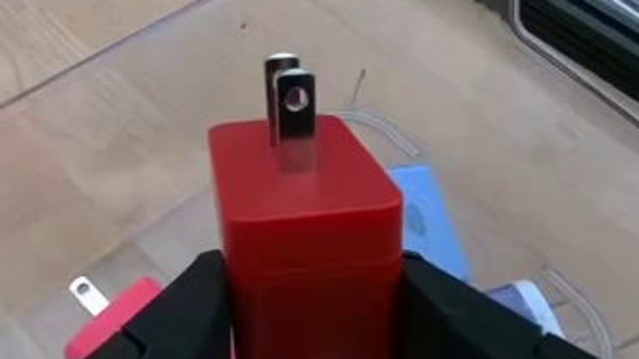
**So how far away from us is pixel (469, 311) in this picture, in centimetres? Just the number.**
8.2

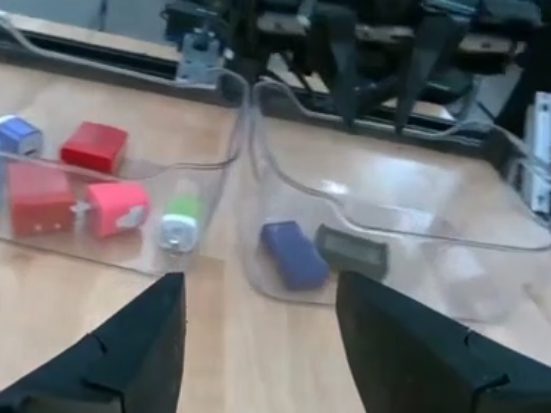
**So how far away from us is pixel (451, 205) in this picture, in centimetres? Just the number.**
54.8

